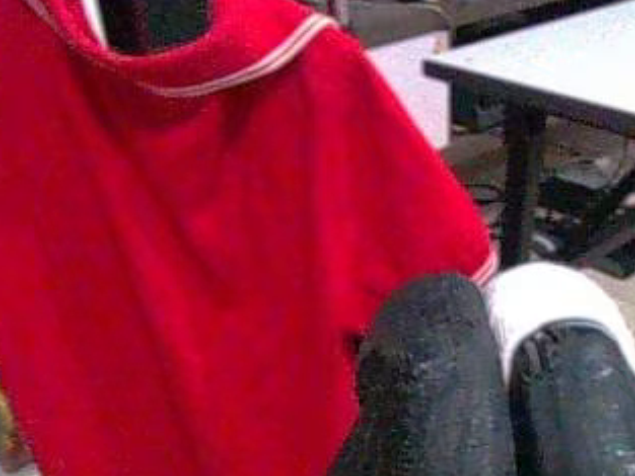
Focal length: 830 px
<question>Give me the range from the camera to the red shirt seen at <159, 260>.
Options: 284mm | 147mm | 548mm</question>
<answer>548mm</answer>
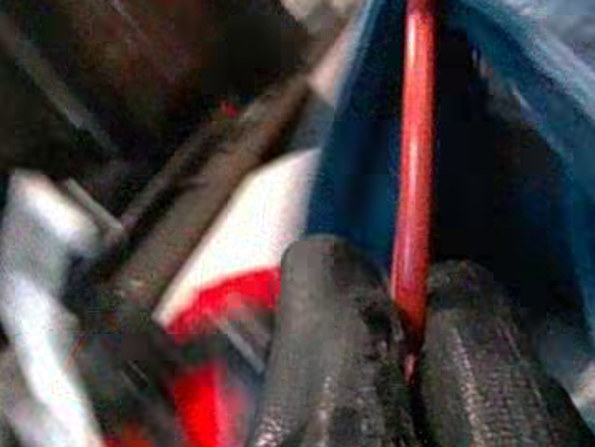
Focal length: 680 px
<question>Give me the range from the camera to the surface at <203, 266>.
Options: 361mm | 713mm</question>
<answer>713mm</answer>
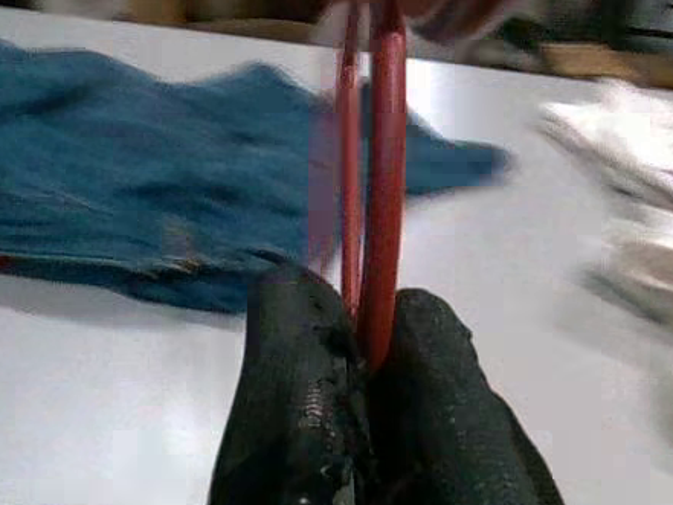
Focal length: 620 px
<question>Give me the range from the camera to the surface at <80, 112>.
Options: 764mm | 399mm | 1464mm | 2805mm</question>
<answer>399mm</answer>
